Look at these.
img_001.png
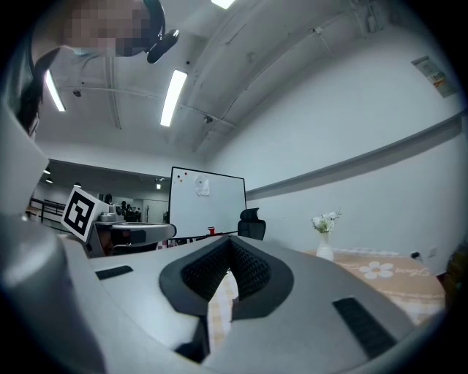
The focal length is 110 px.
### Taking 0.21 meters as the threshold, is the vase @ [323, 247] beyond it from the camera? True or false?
true

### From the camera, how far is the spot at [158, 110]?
It's roughly 2.04 meters from the lens.

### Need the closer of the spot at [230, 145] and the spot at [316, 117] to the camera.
The spot at [316, 117] is in front.

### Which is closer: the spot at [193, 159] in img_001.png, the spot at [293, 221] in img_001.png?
The spot at [293, 221] in img_001.png is nearer.

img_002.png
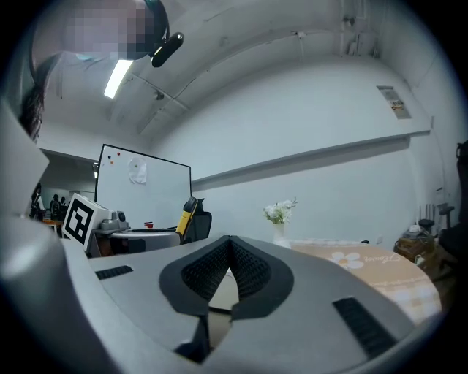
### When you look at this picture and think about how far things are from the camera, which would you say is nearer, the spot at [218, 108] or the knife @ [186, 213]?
That's the knife @ [186, 213].

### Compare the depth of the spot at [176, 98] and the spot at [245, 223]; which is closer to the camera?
It's the spot at [245, 223].

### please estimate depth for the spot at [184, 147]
Somewhere near 1.88 meters.

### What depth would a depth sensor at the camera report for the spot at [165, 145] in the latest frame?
The camera is 2.26 meters from the spot at [165, 145] in the latest frame.

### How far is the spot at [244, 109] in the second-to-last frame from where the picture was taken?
That's 2.02 meters.

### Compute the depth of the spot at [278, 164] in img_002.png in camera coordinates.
1.22 meters or so.

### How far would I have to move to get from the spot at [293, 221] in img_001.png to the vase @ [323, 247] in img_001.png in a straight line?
Just about 0.93 meters.

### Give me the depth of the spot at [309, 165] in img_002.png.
I'd say 1.06 meters.

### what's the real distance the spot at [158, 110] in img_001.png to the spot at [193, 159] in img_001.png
Around 1.73 meters.

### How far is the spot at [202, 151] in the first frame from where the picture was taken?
3.52 meters from the camera.

